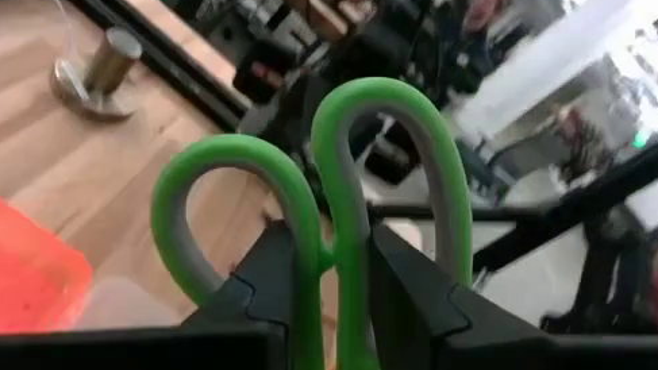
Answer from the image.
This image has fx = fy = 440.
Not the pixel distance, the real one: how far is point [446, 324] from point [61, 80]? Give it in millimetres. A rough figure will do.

502

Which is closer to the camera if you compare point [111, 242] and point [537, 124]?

point [111, 242]

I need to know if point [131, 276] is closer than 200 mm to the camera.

nope

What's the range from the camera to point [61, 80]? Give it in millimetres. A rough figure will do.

444

